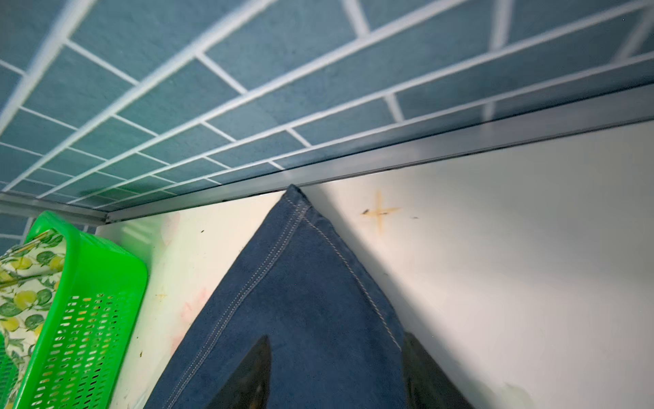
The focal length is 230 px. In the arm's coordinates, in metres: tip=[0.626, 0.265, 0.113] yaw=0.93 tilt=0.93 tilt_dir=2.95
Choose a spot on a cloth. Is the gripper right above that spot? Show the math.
Cloth: pixel (296, 293)
Where the gripper would land: (391, 324)
Error right in the image ≈ -0.087 m
Error up in the image ≈ 0.021 m
Image right, in the arm's axes = (cos(yaw), sin(yaw)) = (cos(0.93), sin(0.93)) = (0.598, 0.802)
Image up, in the arm's axes = (-sin(yaw), cos(yaw)) = (-0.802, 0.598)
Move = error right * image right + error up * image up = -0.087 * (0.598, 0.802) + 0.021 * (-0.802, 0.598) = (-0.069, -0.057) m
Goal = tip + move = (0.626, 0.265) + (-0.069, -0.057) = (0.557, 0.208) m
Length of the move = sqrt((-0.069)^2 + (-0.057)^2) = 0.089 m
Lined up (within 0.02 m)? 0.089 >= 0.02, so no
